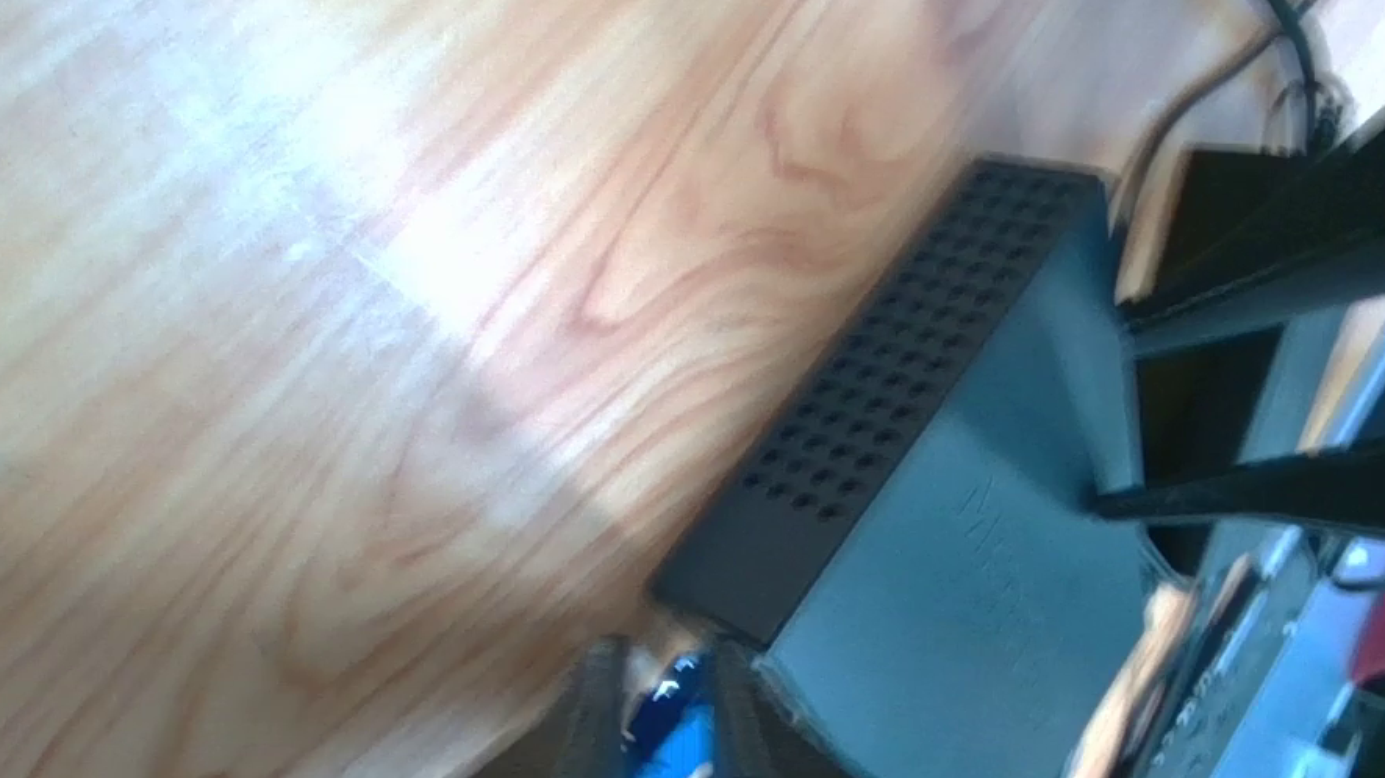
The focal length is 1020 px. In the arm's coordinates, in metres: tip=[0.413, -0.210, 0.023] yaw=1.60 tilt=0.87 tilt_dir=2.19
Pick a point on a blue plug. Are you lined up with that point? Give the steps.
Blue plug: at (666, 730)
Where the gripper would land if lowered vertically: (617, 642)
Error right in the picture: about -0.004 m
Error up in the picture: about -0.007 m
Picture right, in the arm's axes = (cos(yaw), sin(yaw)) = (cos(1.60), sin(1.60)) = (-0.029, 1.000)
Picture up, in the arm's axes = (-sin(yaw), cos(yaw)) = (-1.000, -0.029)
Move = error right * picture right + error up * picture up = -0.004 * (-0.029, 1.000) + (-0.007) * (-1.000, -0.029) = (0.007, -0.004) m
Target = tip + move = (0.413, -0.210) + (0.007, -0.004) = (0.420, -0.214) m
Distance to move = sqrt(0.007^2 + (-0.004)^2) = 0.008 m
Lined up (within 0.02 m)? 0.008 < 0.02, so yes
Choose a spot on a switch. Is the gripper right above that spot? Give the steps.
Switch: at (951, 553)
Where the gripper would land if lowered vertically: (617, 642)
Error right in the picture: about 0.053 m
Error up in the picture: about 0.005 m
Picture right, in the arm's axes = (cos(yaw), sin(yaw)) = (cos(1.60), sin(1.60)) = (-0.029, 1.000)
Picture up, in the arm's axes = (-sin(yaw), cos(yaw)) = (-1.000, -0.029)
Move = error right * picture right + error up * picture up = 0.053 * (-0.029, 1.000) + 0.005 * (-1.000, -0.029) = (-0.007, 0.053) m
Target = tip + move = (0.413, -0.210) + (-0.007, 0.053) = (0.406, -0.157) m
Distance to move = sqrt((-0.007)^2 + 0.053^2) = 0.053 m
Lined up (within 0.02 m)? 0.053 >= 0.02, so no
